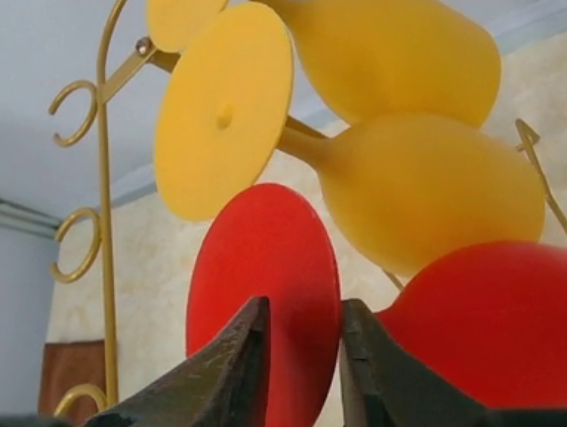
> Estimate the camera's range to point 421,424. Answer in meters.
I'd say 0.068 m.
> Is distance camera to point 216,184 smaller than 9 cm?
nope
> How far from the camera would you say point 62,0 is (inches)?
The camera is 21.2 in from point 62,0.
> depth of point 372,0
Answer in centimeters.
About 26.7 cm from the camera.
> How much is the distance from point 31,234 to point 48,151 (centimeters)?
Somewhere around 26.1 cm.
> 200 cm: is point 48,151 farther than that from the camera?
nope
